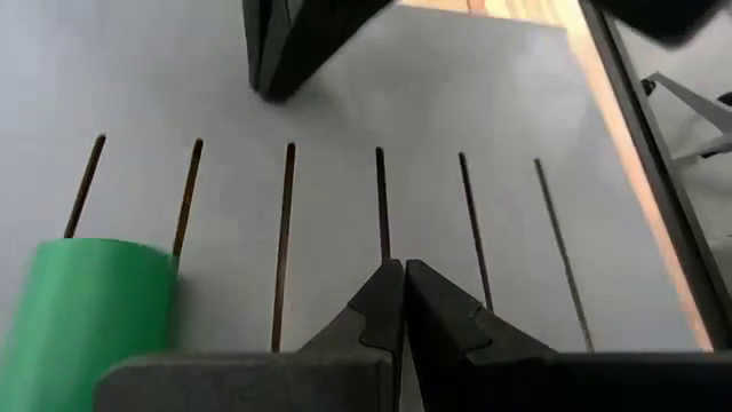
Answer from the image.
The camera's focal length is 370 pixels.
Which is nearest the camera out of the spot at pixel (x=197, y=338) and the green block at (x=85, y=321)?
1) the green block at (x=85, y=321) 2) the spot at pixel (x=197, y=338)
1) the green block at (x=85, y=321)

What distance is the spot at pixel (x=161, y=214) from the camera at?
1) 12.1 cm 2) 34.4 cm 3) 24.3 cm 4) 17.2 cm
1) 12.1 cm

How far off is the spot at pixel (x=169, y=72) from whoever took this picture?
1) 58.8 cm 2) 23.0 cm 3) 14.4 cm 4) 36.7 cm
3) 14.4 cm

